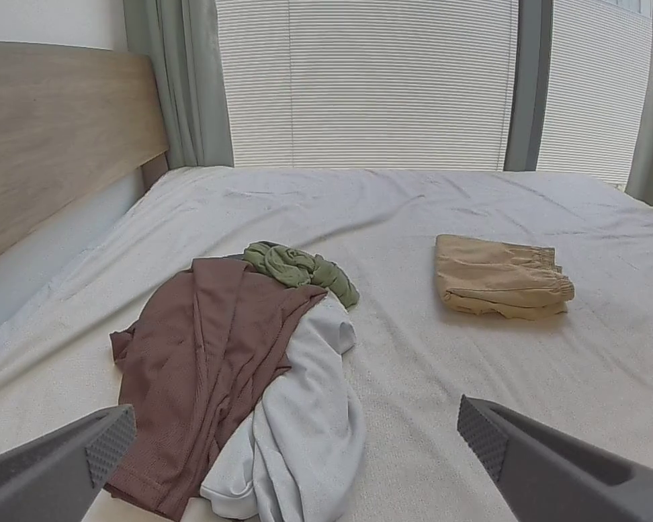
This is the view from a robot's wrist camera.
The distance from the camera to the surface at (509, 113) is 1.50 meters.
The distance from the camera to the surface at (179, 510) is 0.26 meters.
The distance from the camera to the surface at (271, 437) is 0.32 meters.
The distance from the camera to the surface at (557, 39) is 1.25 meters.
